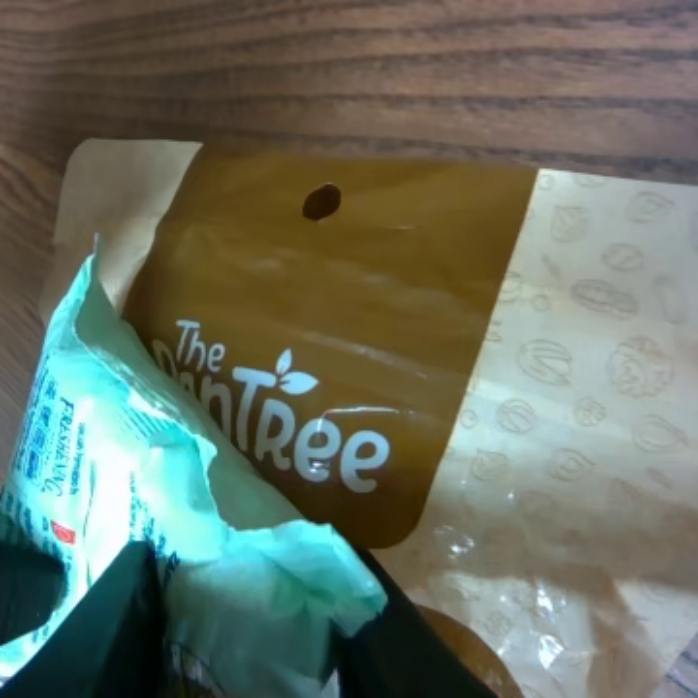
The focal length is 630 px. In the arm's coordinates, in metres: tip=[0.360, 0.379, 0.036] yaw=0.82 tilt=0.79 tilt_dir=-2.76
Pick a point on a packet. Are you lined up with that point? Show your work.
Packet: at (518, 359)
Going straight down, the gripper lands at: (265, 577)
Offset right in the picture ≈ 0.027 m
Offset up in the picture ≈ 0.034 m
Picture right, in the arm's axes = (cos(yaw), sin(yaw)) = (cos(0.82), sin(0.82)) = (0.682, 0.731)
Picture up, in the arm's axes = (-sin(yaw), cos(yaw)) = (-0.731, 0.682)
Move = offset right × picture right + offset up × picture up = 0.027 × (0.682, 0.731) + 0.034 × (-0.731, 0.682) = (-0.006, 0.043) m
Target = tip + move = (0.360, 0.379) + (-0.006, 0.043) = (0.354, 0.422) m
Distance to move = √((-0.006)² + 0.043²) = 0.043 m
Lined up (within 0.02 m)? 0.043 ≥ 0.02, so no
